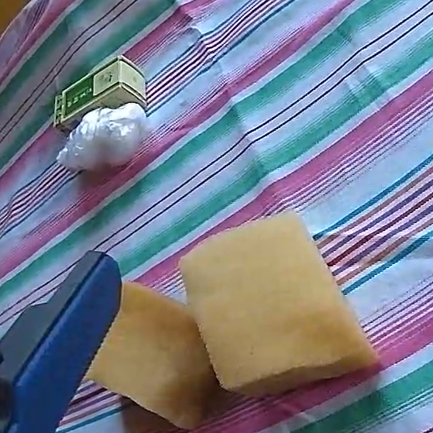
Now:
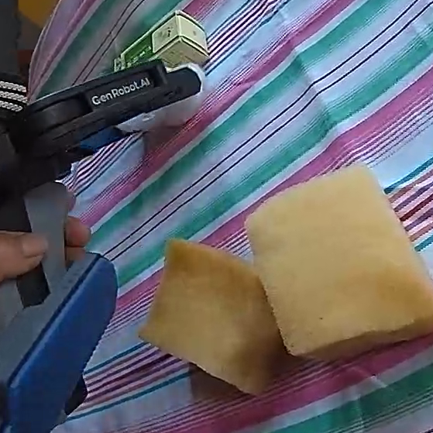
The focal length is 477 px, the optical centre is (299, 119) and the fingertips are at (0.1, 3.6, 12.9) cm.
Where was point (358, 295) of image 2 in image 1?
[290, 333]
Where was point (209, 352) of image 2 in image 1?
[144, 386]
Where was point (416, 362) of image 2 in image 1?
[344, 398]
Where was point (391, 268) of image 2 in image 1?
[321, 309]
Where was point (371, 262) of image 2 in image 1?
[302, 302]
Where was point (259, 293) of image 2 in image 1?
[192, 331]
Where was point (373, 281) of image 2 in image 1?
[304, 320]
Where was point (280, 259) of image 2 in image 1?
[213, 299]
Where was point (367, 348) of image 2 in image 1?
[297, 384]
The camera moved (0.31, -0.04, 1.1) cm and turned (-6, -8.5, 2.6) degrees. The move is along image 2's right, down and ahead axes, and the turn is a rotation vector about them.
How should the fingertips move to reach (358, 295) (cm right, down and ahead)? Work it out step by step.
Match in image 1: (290, 333)
Lens distortion: too large to triangulate
Estimated depth ≈ 15.6 cm
Right of the camera ≈ 2.0 cm
Down from the camera ≈ 6.1 cm
From the fingertips = (right, down, depth) - fingertips = (2.0, 6.1, 15.6) - (0.1, 3.6, 12.9) = (1.9, 2.5, 2.7) cm
Would closing now pinch that exact spot? no
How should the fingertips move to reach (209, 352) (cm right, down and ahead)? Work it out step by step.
Match in image 1: (144, 386)
Lens distortion: too large to triangulate
Estimated depth ≈ 19.0 cm
Right of the camera ≈ -4.0 cm
Down from the camera ≈ 10.3 cm
From the fingertips = (right, down, depth) - fingertips = (-4.0, 10.3, 19.0) - (0.1, 3.6, 12.9) = (-4.1, 6.7, 6.1) cm
Would closing now pinch that exact spot? no
